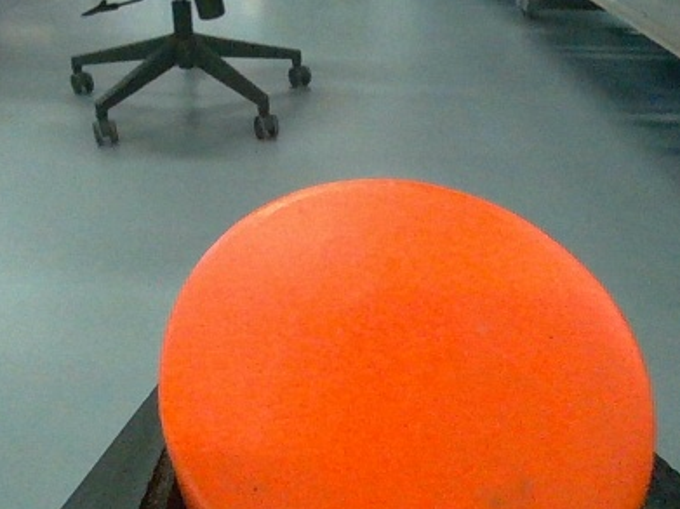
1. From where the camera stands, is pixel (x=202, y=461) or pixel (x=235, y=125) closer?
pixel (x=202, y=461)
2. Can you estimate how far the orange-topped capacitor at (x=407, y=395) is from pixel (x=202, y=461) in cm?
2
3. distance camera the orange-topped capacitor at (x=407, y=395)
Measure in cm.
6
